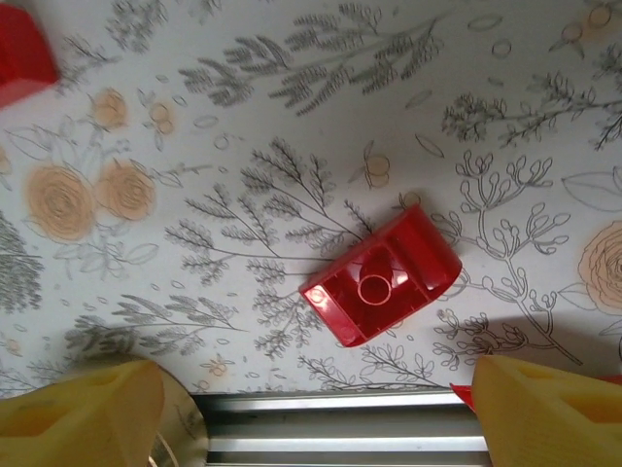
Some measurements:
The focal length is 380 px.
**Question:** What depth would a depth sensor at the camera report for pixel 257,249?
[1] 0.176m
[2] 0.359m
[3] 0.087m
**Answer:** [1]

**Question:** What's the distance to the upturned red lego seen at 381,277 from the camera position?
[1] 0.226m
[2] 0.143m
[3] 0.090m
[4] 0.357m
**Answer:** [2]

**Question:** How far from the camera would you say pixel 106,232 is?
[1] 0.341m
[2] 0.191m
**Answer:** [2]

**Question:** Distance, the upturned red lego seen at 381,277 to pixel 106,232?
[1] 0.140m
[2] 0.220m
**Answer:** [1]

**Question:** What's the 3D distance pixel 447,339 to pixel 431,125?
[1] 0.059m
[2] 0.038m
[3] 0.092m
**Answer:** [3]

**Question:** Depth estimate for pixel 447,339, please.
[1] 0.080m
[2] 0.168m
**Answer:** [2]

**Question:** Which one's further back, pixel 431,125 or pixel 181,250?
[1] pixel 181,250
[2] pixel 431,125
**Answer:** [1]

